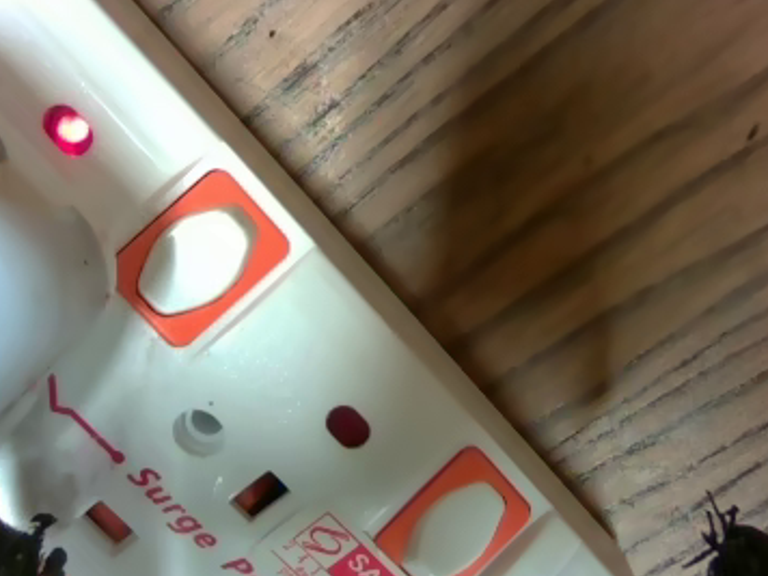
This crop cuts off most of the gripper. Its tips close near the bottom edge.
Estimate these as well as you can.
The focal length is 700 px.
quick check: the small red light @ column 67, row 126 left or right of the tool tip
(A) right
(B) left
B
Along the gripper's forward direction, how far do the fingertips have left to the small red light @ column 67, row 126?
2.0 centimeters
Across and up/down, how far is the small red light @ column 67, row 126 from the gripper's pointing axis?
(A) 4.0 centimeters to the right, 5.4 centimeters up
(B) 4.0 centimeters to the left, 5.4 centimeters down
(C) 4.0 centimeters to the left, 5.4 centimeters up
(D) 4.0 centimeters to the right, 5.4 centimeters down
C
